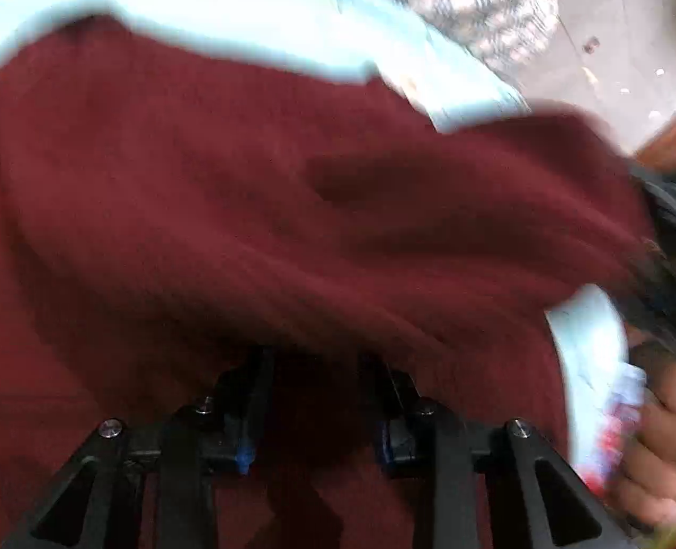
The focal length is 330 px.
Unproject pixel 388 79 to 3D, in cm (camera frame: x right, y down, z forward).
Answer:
(6.0, -21.9, 32.0)

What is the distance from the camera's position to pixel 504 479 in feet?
0.192

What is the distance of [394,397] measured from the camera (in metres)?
0.085

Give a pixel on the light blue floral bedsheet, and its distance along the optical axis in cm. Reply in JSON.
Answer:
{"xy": [228, 10], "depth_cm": 21.4}

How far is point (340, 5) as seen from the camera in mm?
311

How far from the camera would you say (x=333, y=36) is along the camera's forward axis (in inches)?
11.50

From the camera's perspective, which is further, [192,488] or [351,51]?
[351,51]

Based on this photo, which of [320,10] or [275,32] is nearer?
[275,32]

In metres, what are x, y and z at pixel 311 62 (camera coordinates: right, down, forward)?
(-0.022, -0.202, 0.266)

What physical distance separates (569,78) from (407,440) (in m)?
1.585

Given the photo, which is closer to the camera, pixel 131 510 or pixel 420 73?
pixel 131 510

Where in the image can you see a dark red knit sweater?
[196, 201]

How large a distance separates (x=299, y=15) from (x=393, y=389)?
361mm

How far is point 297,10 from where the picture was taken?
0.268 m

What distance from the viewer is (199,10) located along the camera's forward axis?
0.194 meters

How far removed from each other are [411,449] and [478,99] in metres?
0.587

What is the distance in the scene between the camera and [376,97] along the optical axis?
0.795 ft

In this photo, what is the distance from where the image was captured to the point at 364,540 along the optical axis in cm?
10.6

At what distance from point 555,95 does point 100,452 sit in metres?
1.643
